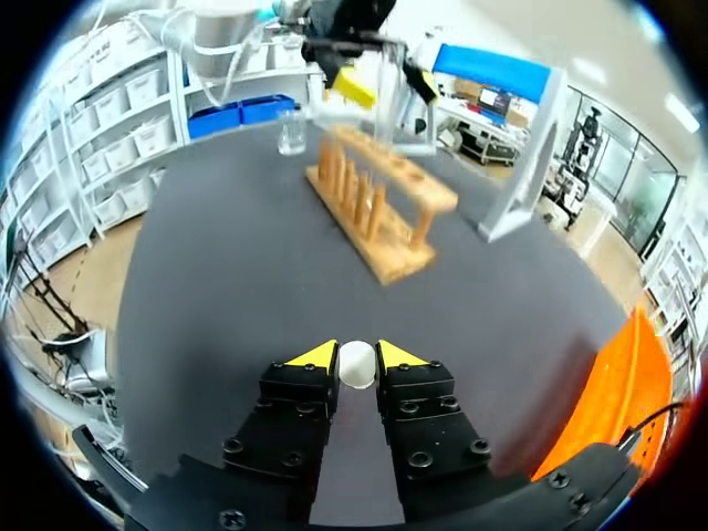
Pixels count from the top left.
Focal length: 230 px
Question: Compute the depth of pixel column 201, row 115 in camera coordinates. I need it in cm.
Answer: About 139.3cm

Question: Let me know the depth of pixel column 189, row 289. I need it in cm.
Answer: About 19.8cm

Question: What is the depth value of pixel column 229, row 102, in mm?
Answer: About 1591mm

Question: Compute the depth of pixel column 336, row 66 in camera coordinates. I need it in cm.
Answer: About 15.0cm

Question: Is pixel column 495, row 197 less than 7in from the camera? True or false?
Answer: False

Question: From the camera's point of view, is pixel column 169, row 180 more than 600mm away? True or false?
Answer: False

